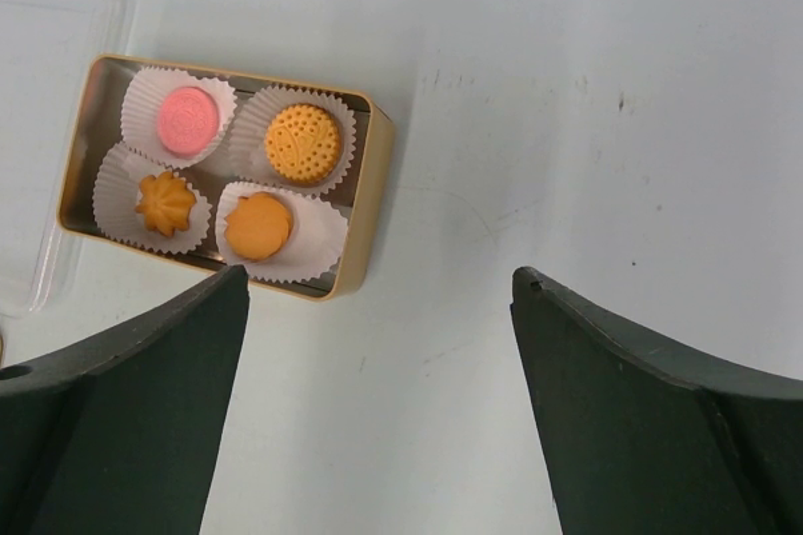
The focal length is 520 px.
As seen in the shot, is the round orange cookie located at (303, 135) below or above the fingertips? above
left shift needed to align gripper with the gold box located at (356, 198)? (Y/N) Y
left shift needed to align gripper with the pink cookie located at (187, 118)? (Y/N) Y
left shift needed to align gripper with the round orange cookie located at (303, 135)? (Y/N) Y
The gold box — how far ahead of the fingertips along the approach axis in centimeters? 10.1
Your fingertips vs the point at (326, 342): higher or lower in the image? higher
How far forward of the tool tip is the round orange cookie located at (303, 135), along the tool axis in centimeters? 15.7
